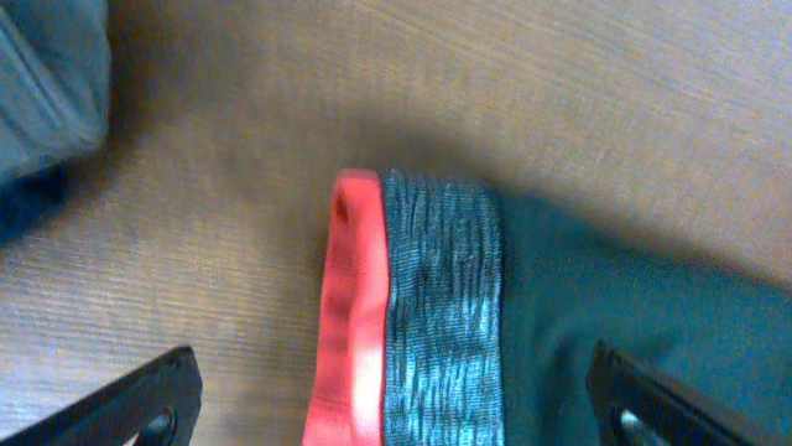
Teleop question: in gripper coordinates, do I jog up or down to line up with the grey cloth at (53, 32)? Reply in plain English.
Go up.
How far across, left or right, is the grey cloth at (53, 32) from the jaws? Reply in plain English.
Roughly 7.9 centimeters to the left.
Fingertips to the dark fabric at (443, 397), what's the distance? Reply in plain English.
It's 2.9 centimeters.
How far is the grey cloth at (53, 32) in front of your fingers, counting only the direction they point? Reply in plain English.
Approximately 3.2 centimeters.
